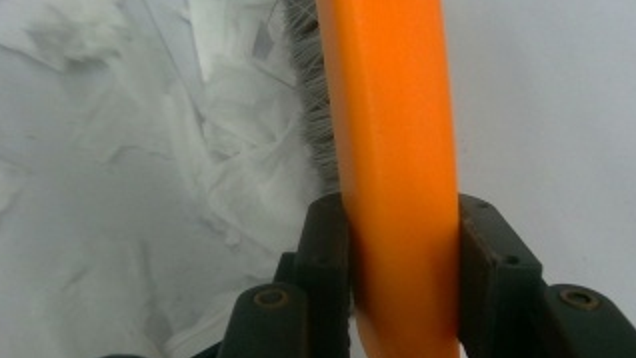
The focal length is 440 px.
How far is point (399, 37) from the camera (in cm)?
7.9
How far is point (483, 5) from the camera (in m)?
0.175
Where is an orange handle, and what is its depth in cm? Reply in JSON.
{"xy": [379, 11], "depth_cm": 7.8}
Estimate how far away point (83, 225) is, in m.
0.154
